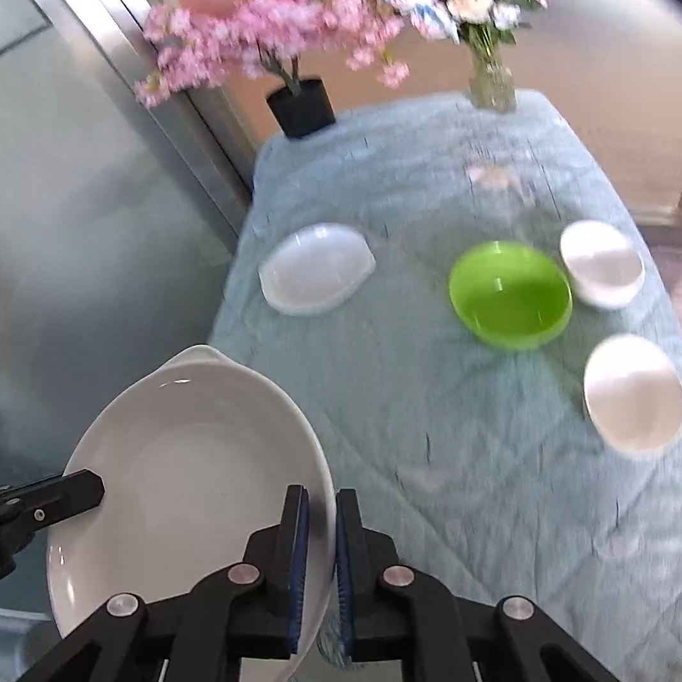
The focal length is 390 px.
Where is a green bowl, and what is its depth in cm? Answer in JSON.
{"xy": [508, 294], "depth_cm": 38.0}
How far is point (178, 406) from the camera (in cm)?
15.7
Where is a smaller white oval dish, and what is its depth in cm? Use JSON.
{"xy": [316, 267], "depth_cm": 50.5}
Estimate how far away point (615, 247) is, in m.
0.324
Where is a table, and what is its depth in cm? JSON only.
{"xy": [506, 462], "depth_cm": 32.4}
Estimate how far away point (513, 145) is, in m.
0.497
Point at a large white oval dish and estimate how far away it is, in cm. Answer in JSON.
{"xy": [190, 462], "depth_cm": 15.1}
